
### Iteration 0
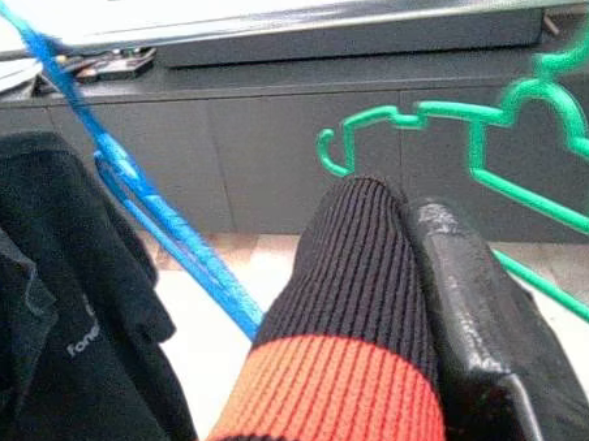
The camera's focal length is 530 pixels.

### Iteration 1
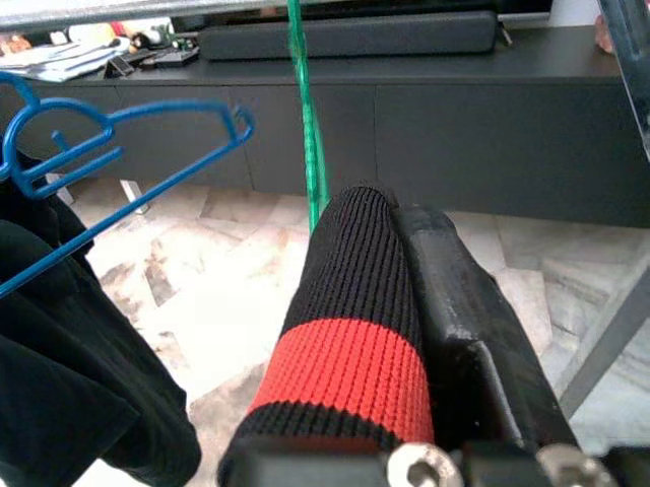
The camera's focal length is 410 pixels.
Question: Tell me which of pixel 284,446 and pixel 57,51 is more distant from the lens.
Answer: pixel 57,51

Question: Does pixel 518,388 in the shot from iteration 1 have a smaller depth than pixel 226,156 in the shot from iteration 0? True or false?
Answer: true

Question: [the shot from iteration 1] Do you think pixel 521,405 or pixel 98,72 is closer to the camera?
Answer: pixel 521,405

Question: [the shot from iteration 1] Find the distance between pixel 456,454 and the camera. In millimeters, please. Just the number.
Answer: 66

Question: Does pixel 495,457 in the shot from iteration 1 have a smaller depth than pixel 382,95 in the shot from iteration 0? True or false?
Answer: true

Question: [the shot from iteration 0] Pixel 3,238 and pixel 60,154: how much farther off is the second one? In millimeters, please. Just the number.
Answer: 60

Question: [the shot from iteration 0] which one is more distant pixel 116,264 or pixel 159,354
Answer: pixel 159,354

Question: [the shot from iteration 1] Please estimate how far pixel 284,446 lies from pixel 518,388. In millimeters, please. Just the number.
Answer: 46

